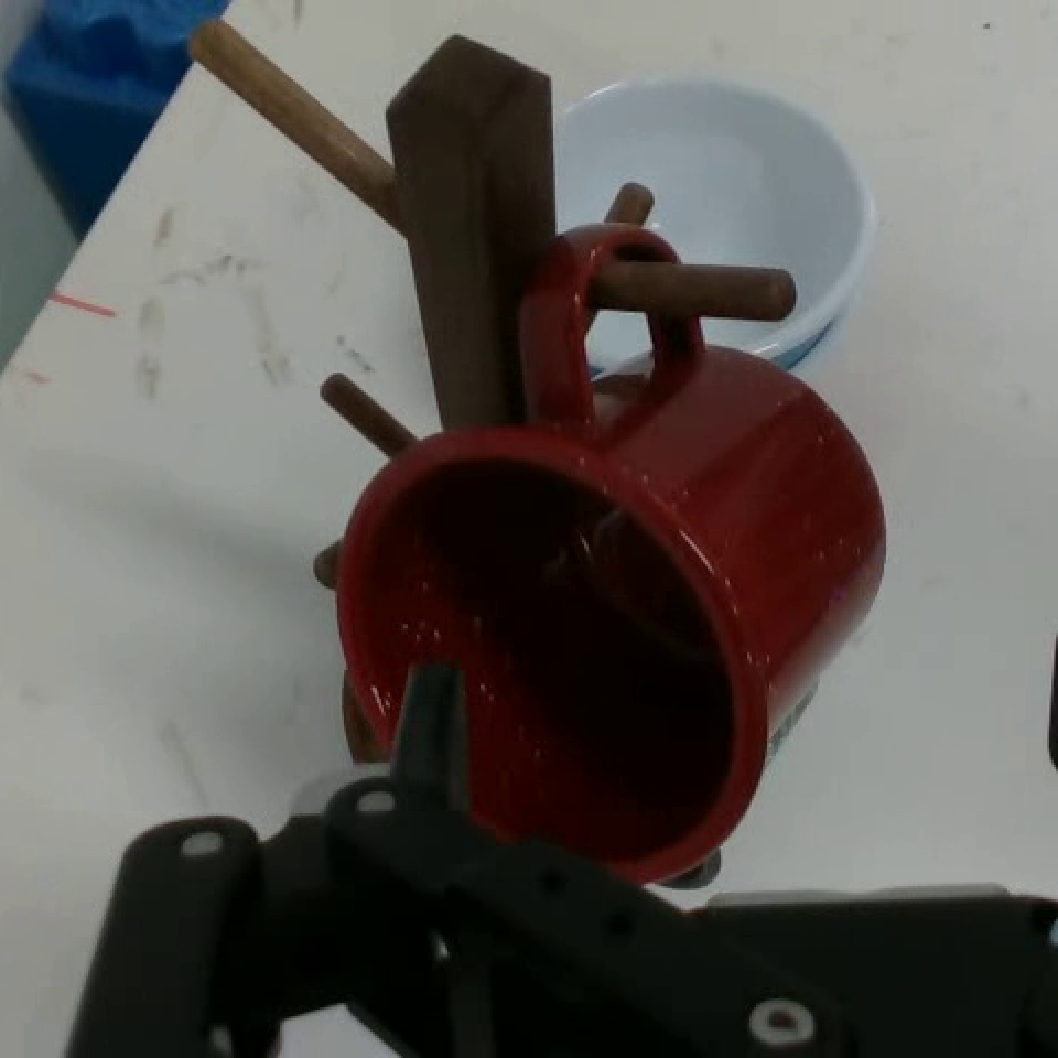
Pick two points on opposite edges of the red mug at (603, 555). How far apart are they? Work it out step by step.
Physical span ≈ 8.6 cm
Endpoints: (444, 433), (797, 704)
Apparent span = √((797 − 444)² + (704 − 433)²) = 445 px
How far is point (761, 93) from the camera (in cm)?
52.7
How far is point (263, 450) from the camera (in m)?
0.568
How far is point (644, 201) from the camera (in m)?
0.333
